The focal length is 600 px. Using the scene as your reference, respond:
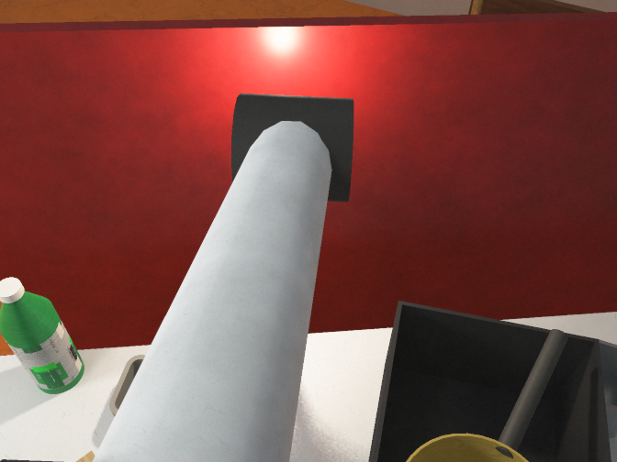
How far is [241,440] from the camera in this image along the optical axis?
0.24 meters

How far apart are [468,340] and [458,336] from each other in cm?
1.5

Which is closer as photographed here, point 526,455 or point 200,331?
point 200,331

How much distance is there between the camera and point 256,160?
0.49 meters

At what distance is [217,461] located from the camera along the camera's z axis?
22.4 centimetres

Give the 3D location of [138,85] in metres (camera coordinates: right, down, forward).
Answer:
(-0.215, -0.184, 0.770)

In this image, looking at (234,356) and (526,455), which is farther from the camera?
(526,455)

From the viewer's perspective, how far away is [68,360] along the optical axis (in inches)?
33.82

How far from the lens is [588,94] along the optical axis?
2.746ft

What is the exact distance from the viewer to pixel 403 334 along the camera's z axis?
844 millimetres

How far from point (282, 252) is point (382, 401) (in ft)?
1.31

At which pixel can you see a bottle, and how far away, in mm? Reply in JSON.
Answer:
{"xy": [38, 337], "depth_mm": 786}

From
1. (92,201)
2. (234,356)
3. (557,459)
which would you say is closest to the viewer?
(234,356)

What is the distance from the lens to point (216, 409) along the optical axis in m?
0.24

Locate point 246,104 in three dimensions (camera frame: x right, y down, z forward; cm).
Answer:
(-5.9, -12.1, 57.7)

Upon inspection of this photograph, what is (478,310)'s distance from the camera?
4.059ft

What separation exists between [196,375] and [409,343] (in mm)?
637

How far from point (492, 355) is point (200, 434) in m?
0.68
